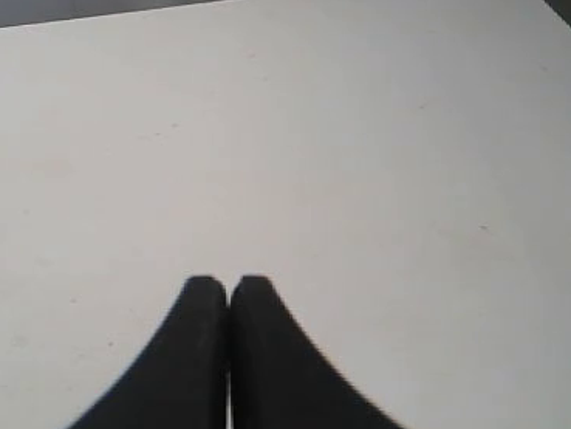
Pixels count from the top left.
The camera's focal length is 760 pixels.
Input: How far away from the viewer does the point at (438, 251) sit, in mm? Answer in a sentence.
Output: The depth of the point at (438, 251) is 391 mm.
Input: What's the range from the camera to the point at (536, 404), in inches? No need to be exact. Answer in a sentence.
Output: The point at (536, 404) lies at roughly 13 in from the camera.
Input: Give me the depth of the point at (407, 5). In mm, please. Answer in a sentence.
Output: The estimated depth of the point at (407, 5) from the camera is 624 mm.
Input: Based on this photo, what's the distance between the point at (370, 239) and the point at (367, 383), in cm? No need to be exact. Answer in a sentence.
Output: The real-world distance between the point at (370, 239) and the point at (367, 383) is approximately 9 cm.
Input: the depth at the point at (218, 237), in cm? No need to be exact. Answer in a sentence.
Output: The range from the camera to the point at (218, 237) is 41 cm.
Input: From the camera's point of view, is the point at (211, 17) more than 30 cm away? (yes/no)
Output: Yes.
